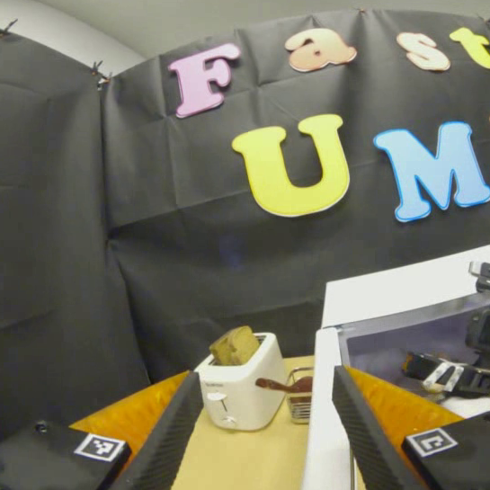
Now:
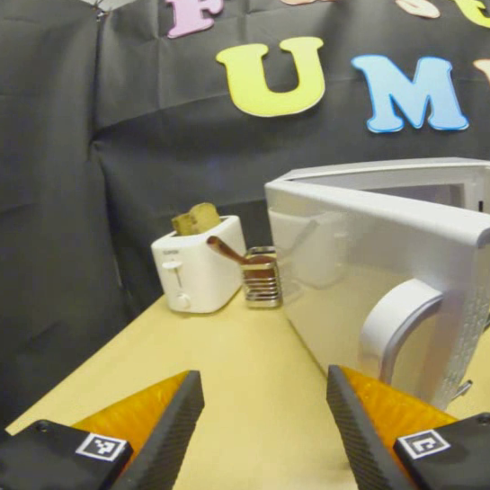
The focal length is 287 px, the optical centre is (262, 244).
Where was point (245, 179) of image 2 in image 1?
[274, 284]
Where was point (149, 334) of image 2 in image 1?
[197, 451]
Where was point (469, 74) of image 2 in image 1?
[487, 133]
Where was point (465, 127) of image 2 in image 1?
[489, 198]
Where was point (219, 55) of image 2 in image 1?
[235, 142]
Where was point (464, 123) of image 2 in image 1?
[488, 194]
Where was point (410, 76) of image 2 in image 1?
[433, 150]
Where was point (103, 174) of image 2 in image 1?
[124, 279]
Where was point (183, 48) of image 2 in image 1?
[195, 131]
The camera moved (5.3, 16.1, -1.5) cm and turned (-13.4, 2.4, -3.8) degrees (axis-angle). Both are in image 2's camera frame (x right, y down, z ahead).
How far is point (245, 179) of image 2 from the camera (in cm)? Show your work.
Match in image 1: (274, 284)
Lens distortion: too large to triangulate
Depth: about 86.4 cm
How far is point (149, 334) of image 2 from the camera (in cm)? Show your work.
Match in image 1: (197, 451)
Lens distortion: too large to triangulate
Depth: about 52.8 cm
